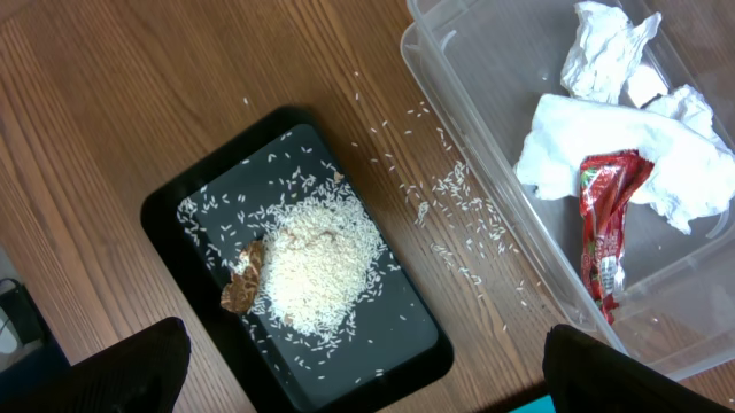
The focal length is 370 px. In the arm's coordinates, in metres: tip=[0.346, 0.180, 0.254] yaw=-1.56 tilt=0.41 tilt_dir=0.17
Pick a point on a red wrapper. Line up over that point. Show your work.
Red wrapper: pixel (616, 172)
Going straight down, the gripper lands at: (386, 228)
Error right in the image ≈ 0.184 m
Error up in the image ≈ 0.053 m
Image right, in the arm's axes = (cos(yaw), sin(yaw)) = (cos(-1.56), sin(-1.56)) = (0.011, -1.000)
Image up, in the arm's axes = (-sin(yaw), cos(yaw)) = (1.000, 0.011)
Move = error right × image right + error up × image up = 0.184 × (0.011, -1.000) + 0.053 × (1.000, 0.011) = (0.055, -0.183) m
New position = tip + move = (0.346, 0.180) + (0.055, -0.183) = (0.401, -0.003) m
Length of the move = √(0.055² + (-0.183)²) = 0.191 m
Lined up before the move (within 0.02 m)? 0.191 ≥ 0.02, so no
